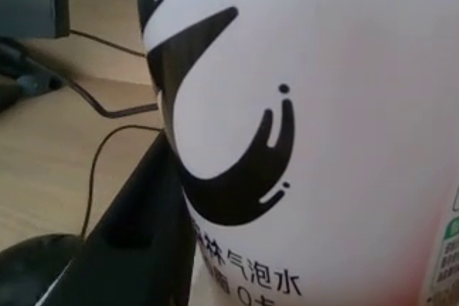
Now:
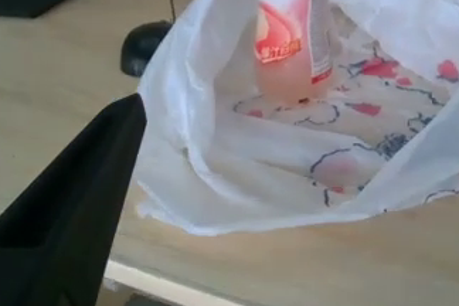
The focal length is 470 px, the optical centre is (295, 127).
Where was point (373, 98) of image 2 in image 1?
out of view
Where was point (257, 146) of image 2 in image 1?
out of view
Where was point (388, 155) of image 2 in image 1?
out of view
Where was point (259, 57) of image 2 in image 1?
out of view
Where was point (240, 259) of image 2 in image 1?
out of view
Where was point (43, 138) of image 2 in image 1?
out of view
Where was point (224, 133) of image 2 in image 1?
out of view
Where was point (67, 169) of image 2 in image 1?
on the gripper
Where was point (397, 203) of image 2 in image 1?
out of view
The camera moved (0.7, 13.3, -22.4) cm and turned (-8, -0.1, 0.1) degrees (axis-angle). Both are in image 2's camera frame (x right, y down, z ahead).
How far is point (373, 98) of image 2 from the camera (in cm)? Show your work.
Same point in image 1: out of view, so can't triangulate
Depth by eye ~ 41.0 cm
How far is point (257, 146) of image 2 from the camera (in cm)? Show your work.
Same point in image 1: out of view, so can't triangulate
Depth by eye ~ 33.5 cm
